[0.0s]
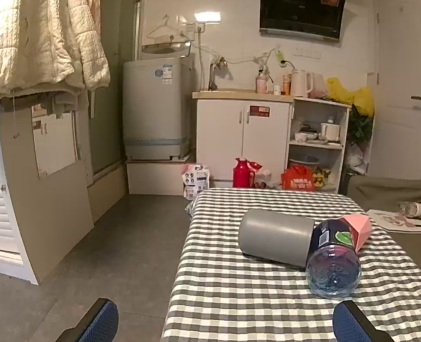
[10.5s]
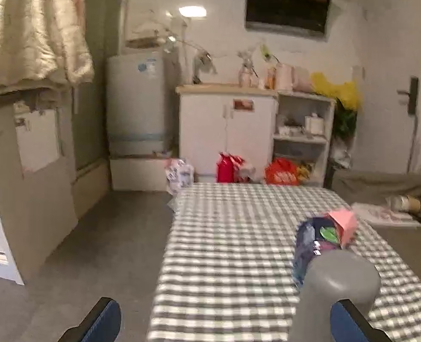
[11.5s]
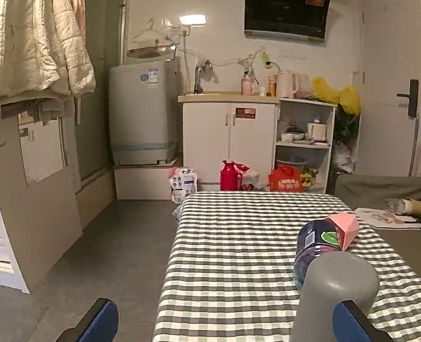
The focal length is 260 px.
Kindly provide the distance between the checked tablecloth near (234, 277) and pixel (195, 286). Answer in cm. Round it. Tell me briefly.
I'd say 6 centimeters.
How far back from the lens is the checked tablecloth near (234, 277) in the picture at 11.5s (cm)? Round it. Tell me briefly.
33 centimeters or so.
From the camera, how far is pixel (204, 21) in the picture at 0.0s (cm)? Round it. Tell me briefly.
It's about 217 centimeters away.
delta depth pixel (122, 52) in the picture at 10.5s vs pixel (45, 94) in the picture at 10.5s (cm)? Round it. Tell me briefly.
Pixel (122, 52) in the picture at 10.5s is farther by 114 centimeters.
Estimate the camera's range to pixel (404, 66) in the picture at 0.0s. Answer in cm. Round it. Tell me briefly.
Looks like 147 centimeters.
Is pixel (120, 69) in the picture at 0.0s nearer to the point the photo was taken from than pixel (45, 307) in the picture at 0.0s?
no
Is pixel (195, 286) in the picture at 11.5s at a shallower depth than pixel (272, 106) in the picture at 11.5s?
yes
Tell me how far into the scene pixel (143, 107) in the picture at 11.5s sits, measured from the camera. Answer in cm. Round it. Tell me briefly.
About 189 centimeters from the camera.
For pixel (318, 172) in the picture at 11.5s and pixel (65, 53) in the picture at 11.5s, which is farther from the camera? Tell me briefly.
My answer is pixel (318, 172) in the picture at 11.5s.
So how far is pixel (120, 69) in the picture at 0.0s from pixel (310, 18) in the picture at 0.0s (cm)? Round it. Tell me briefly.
Roughly 164 centimeters.
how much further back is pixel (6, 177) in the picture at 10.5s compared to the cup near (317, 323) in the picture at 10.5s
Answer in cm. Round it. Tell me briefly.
69 centimeters, approximately.
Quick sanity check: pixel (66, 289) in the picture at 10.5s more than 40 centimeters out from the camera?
yes
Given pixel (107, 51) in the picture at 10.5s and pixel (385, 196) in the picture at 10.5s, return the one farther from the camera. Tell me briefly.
Pixel (107, 51) in the picture at 10.5s is more distant.
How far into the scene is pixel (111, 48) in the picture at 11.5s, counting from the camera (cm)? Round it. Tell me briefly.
Somewhere near 198 centimeters.
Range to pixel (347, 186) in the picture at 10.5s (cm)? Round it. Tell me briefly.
About 109 centimeters from the camera.
